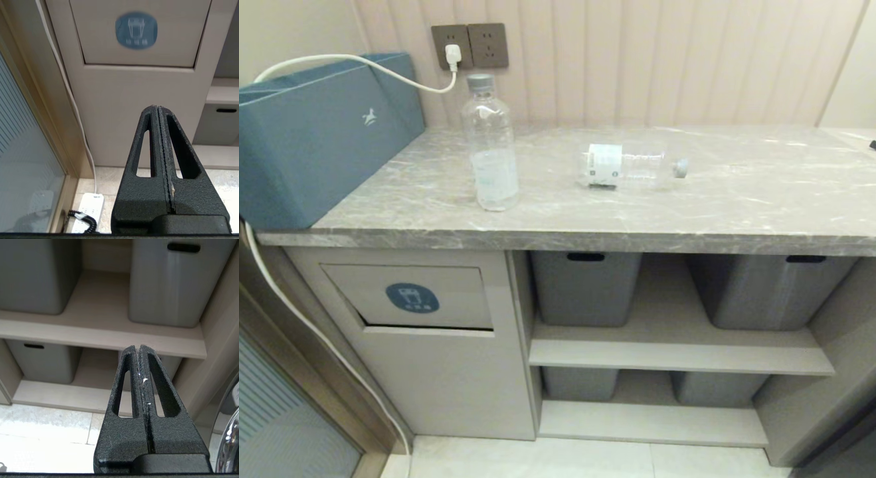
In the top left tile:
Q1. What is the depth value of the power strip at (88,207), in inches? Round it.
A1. Estimated at 34 inches.

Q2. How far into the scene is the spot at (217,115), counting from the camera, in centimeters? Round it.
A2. Depth: 82 centimeters.

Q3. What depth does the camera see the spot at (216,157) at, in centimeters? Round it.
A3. Somewhere near 94 centimeters.

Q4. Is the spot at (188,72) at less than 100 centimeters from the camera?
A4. yes

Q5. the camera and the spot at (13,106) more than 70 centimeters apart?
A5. no

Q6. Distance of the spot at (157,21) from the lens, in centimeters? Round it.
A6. Maybe 47 centimeters.

